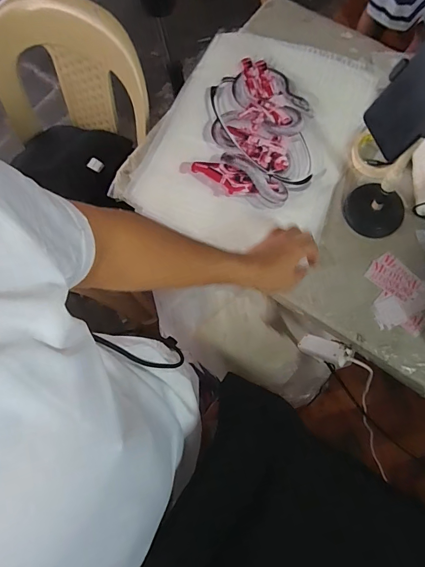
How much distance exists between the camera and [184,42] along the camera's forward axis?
1.932 meters

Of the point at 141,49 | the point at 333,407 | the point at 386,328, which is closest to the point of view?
the point at 386,328

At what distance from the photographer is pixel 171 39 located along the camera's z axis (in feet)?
6.159

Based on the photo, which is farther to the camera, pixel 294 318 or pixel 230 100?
pixel 294 318

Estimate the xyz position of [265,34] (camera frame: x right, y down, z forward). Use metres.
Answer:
(0.127, -0.565, 0.808)

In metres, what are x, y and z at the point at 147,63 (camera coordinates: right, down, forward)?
(-0.323, -1.154, 1.939)

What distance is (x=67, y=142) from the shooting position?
0.945 m

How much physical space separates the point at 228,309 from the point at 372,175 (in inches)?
18.07

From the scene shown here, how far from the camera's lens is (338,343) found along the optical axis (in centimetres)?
67.5

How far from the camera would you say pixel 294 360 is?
0.959m

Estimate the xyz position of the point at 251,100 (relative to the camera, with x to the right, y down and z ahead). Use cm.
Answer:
(8.9, -38.0, 74.1)

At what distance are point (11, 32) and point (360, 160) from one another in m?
0.870

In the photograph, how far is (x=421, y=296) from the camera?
0.579 m

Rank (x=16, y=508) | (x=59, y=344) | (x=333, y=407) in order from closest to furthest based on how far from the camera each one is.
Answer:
(x=16, y=508) → (x=59, y=344) → (x=333, y=407)

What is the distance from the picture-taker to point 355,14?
177.7cm

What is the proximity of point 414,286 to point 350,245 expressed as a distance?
0.132 meters

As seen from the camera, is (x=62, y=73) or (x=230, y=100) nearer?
(x=230, y=100)

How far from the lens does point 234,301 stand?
903 millimetres

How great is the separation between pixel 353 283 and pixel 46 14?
893mm

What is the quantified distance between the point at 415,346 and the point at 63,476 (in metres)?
0.564

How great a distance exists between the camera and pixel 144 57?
1.919 m

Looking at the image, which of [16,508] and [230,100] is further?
[230,100]

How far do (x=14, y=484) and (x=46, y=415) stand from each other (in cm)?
2.8
